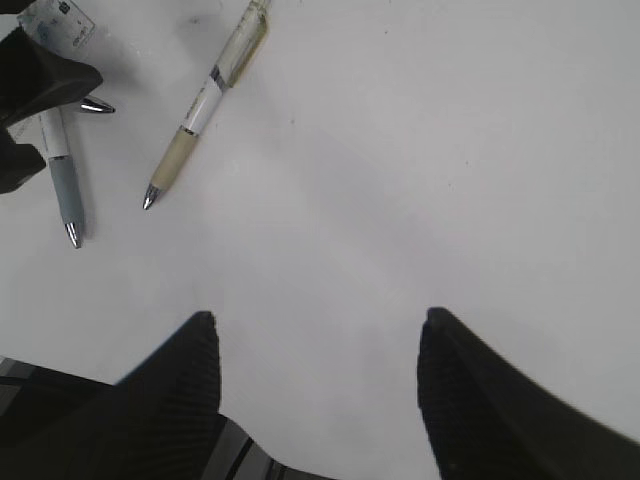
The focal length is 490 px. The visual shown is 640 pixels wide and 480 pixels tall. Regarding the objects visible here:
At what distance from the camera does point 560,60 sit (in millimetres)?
296

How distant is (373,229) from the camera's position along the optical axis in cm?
30.7

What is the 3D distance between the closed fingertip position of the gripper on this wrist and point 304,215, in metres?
0.187

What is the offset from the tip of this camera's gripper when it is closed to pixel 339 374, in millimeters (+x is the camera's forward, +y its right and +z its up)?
(196, 12, -73)

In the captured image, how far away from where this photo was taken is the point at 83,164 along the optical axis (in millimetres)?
303

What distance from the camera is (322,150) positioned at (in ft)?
0.989

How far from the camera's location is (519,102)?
298 mm

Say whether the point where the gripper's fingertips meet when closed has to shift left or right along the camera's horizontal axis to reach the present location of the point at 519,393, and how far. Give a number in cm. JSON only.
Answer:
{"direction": "right", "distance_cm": 3.3}

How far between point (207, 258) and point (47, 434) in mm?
240

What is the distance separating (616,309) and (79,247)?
0.338 m

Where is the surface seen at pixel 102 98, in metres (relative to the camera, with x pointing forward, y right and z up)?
(0.298, -0.132, 0.074)

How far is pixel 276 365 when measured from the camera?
1.037 ft

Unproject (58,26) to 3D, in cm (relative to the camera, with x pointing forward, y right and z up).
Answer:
(26.1, -13.9, 10.3)

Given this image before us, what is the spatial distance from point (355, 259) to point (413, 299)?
45mm

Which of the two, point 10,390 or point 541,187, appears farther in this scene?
point 10,390

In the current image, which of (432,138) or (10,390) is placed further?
(10,390)

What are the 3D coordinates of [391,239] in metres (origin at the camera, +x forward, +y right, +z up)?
(0.307, 0.044, -0.011)

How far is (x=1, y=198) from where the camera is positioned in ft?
1.000

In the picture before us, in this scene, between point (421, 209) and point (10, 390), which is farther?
point (10, 390)

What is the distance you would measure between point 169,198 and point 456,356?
0.246 meters

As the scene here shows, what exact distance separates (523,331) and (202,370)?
264 mm

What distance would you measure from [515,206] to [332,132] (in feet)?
0.401

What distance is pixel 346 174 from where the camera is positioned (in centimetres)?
30.3

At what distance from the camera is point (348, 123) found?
0.984ft

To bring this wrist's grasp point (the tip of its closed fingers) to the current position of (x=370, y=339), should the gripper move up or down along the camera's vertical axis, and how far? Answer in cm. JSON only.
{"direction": "down", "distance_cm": 5.0}
